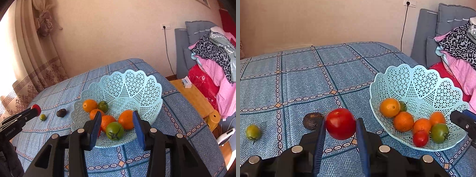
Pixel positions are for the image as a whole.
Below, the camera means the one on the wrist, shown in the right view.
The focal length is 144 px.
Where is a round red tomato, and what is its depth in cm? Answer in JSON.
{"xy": [340, 124], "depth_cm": 12.0}
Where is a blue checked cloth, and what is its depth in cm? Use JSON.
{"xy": [295, 83], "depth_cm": 34.4}
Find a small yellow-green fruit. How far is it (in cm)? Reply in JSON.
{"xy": [253, 132], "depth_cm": 20.8}
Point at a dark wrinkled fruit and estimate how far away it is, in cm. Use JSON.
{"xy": [313, 120], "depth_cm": 23.3}
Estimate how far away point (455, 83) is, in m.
1.021
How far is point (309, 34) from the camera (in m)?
1.094
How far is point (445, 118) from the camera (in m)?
0.243
